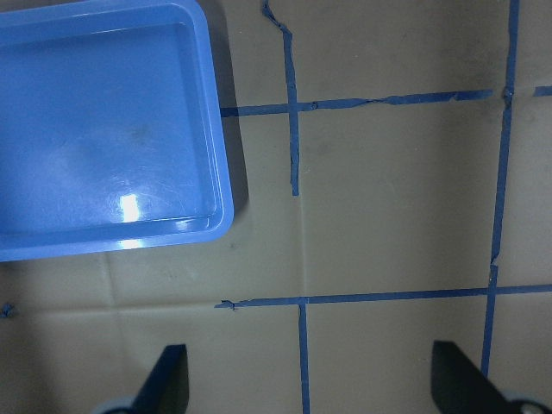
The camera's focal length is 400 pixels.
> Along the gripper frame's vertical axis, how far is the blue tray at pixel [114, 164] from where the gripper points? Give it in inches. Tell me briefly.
The gripper should go 2.9 in up.
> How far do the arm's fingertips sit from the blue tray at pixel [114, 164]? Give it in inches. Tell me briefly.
The blue tray is 15.2 in away.
